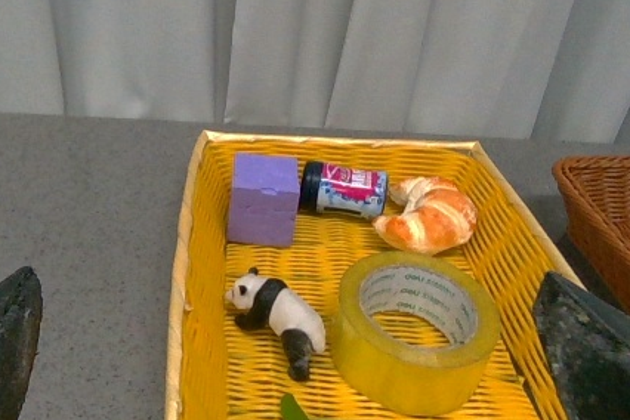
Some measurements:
the tape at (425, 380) distance along gripper axis = 18.1 cm
the tape horizontal offset from tool tip = right by 11.5 cm
Wrist camera up/down from the gripper's centerline toward the tape = down
